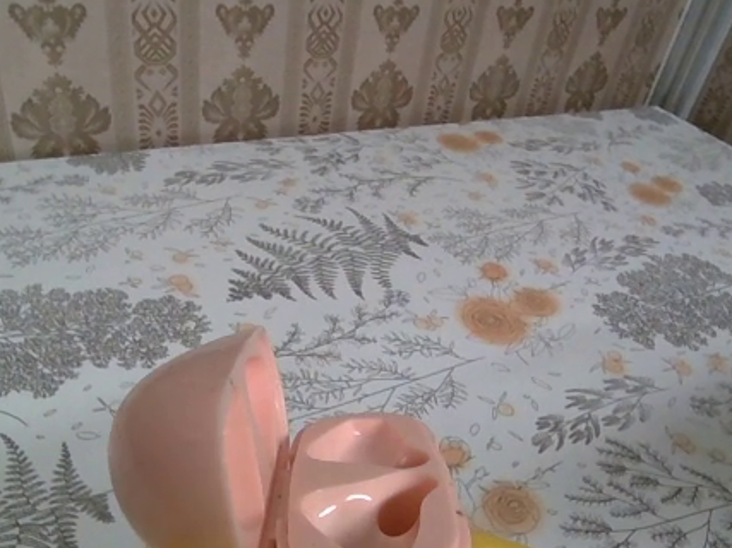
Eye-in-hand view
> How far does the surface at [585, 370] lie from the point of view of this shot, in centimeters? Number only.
39.7
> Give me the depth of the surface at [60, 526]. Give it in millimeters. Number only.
263
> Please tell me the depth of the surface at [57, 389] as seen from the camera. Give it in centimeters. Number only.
32.1
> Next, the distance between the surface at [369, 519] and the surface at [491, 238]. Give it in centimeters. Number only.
44.4
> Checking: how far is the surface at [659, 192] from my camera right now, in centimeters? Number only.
62.6
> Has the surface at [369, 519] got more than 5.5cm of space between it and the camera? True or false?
True.
